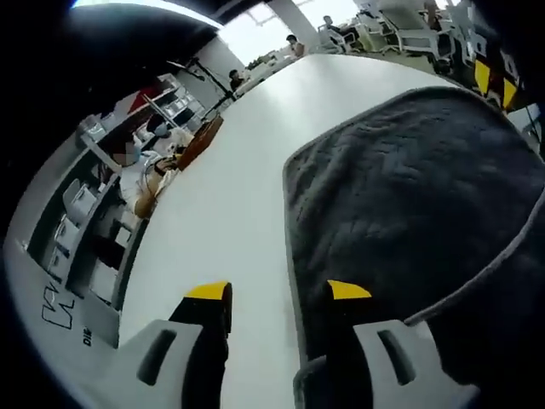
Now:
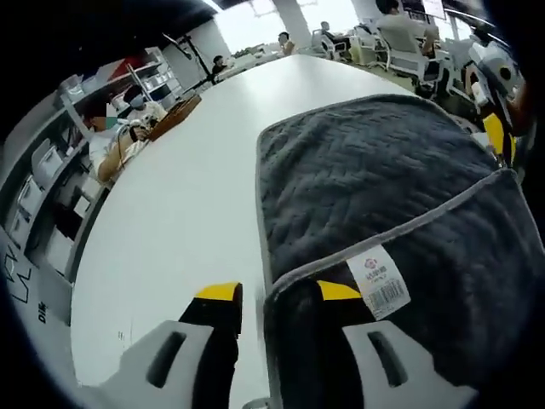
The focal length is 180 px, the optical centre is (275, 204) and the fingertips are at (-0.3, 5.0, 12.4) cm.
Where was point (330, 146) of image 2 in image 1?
[368, 178]
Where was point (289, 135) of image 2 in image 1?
[316, 164]
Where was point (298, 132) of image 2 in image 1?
[327, 159]
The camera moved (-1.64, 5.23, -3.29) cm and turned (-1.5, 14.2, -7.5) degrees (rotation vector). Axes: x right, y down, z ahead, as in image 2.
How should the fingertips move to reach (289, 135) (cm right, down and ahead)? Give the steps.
Same point in image 1: (316, 164)
Lens distortion: too large to triangulate
Estimated depth: about 25.6 cm
Right of the camera: about 2.0 cm
Down from the camera: about -10.4 cm
Offset = (right, down, depth) - fingertips = (2.0, -10.4, 25.6) - (-0.3, 5.0, 12.4) = (2.3, -15.4, 13.2) cm
Between the fingers? no
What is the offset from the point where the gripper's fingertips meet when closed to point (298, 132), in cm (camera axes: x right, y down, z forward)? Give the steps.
Same point in image 1: (327, 159)
Lens distortion: too large to triangulate
Estimated depth: about 25.2 cm
Right of the camera: about 3.4 cm
Down from the camera: about -10.7 cm
Offset = (right, down, depth) - fingertips = (3.4, -10.7, 25.2) - (-0.3, 5.0, 12.4) = (3.7, -15.7, 12.8) cm
Between the fingers? no
